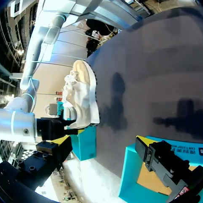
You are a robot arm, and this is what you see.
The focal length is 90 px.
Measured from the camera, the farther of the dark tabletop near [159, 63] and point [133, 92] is point [133, 92].
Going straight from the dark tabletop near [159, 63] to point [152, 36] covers 16.6 centimetres.
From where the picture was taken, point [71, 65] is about 226.9 centimetres away.
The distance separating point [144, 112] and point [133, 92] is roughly 11.2 centimetres.
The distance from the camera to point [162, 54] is 27.4 centimetres.
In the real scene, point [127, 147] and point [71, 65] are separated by 250.9 centimetres, point to point.
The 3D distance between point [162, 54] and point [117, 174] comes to 71.1 centimetres.
